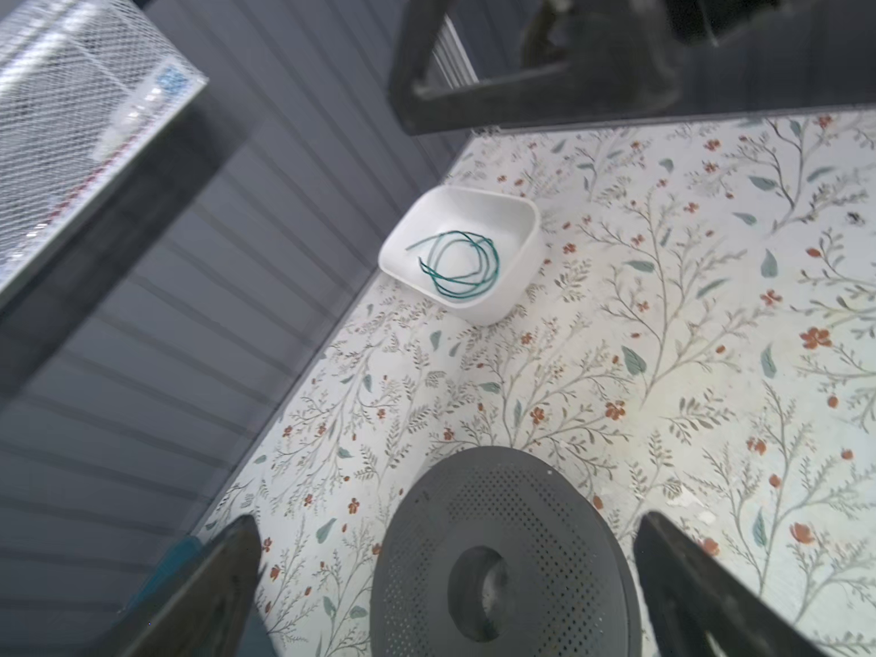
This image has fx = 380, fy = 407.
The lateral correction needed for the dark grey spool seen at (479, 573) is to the right.
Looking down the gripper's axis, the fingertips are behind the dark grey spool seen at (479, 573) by 13.3 centimeters.
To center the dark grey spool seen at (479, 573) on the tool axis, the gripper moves 2.8 centimeters right and 23.2 centimeters down.
